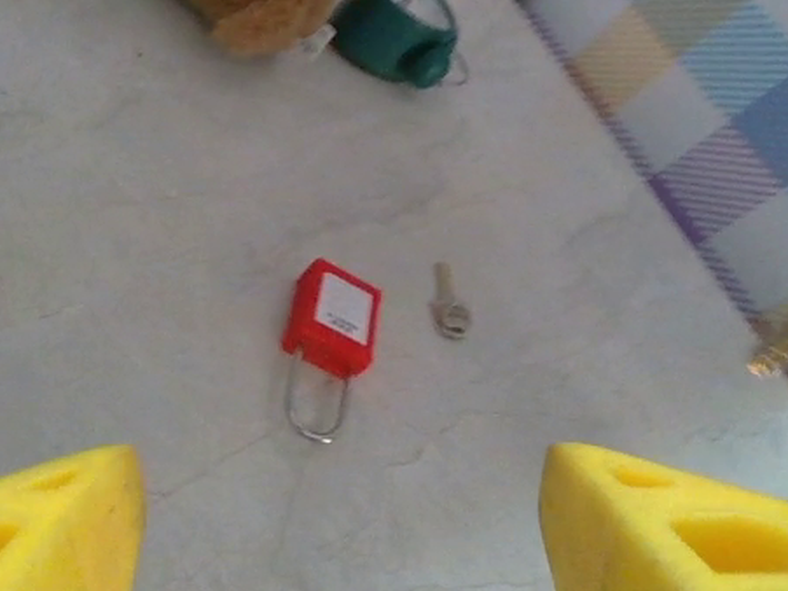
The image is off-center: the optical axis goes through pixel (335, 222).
Write the position of the shackle relative to the camera as x, y, z, in cm, using the axes x right, y down, z forward. (-0.8, 8.1, 30.4)
Find the displacement vector from the gripper fingertips to the small red padlock, in cm, with components along the camera axes, x right, y down, z forward. (-0.2, 0.9, 22.0)
How is the key positioned relative to the gripper's fingertips? Answer with x, y, z in cm, where the camera axes are x right, y down, z forward. (6.3, 1.1, 30.0)
